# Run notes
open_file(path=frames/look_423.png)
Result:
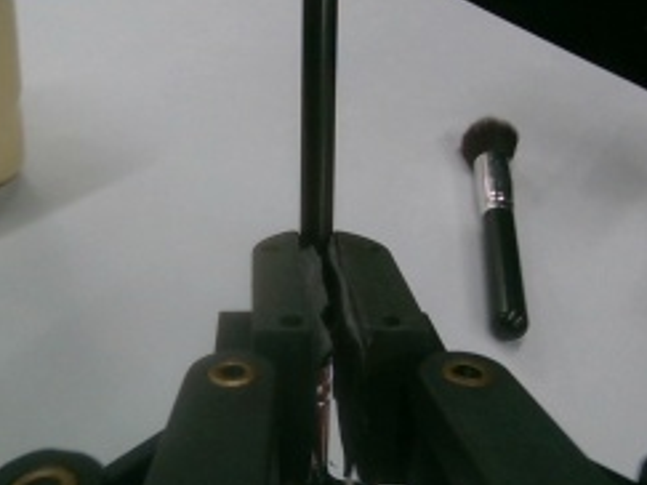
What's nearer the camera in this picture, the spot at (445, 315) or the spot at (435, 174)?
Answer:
The spot at (445, 315)
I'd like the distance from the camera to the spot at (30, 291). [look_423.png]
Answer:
213 mm
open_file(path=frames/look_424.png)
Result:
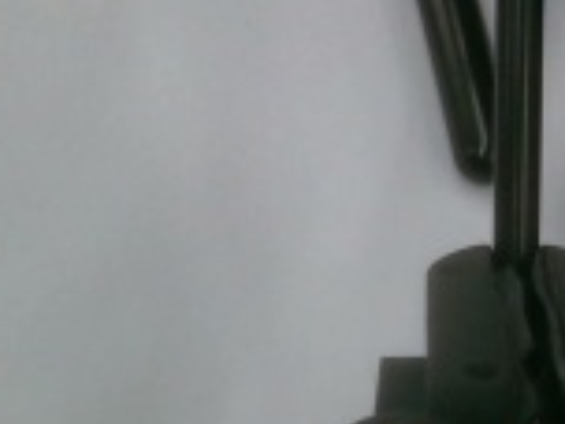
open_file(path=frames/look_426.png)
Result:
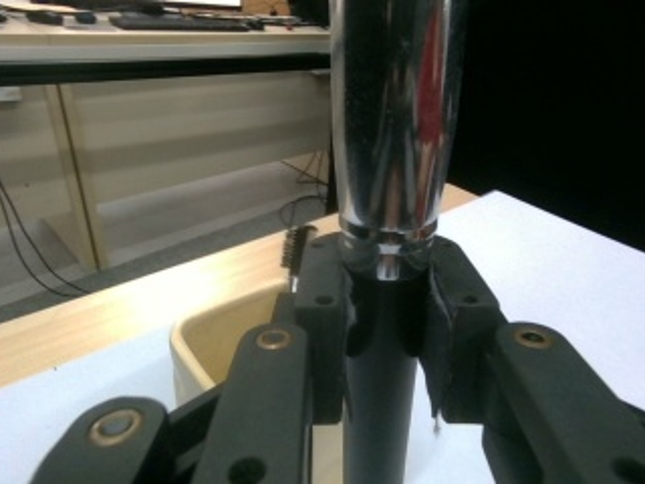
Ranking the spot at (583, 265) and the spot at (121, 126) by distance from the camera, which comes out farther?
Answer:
The spot at (121, 126)
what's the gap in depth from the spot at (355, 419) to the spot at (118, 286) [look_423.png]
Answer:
145 mm
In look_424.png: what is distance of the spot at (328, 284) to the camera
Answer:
198 mm
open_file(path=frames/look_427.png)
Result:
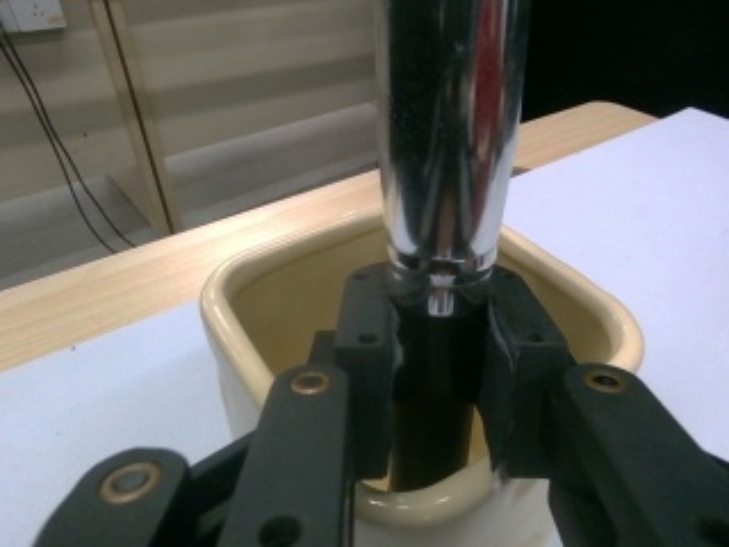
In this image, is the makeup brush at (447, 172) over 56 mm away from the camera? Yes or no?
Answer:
Yes
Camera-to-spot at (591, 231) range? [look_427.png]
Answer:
330 mm
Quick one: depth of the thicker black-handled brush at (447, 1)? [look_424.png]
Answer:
209 mm
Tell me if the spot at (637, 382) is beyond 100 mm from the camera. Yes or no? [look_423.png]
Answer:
Yes
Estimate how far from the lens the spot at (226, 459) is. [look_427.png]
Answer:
70 mm
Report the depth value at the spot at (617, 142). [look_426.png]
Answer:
912 mm
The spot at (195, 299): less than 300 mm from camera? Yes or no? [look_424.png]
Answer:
Yes
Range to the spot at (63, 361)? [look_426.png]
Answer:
347 mm
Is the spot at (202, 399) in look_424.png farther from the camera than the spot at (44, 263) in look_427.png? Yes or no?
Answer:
No
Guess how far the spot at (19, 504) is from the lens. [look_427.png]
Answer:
185 mm
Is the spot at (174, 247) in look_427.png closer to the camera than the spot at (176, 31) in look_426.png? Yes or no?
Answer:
Yes
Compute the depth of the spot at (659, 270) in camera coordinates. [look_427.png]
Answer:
298 mm
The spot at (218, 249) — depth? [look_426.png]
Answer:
1694 mm
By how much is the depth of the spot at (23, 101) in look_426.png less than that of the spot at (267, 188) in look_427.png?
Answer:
576 mm
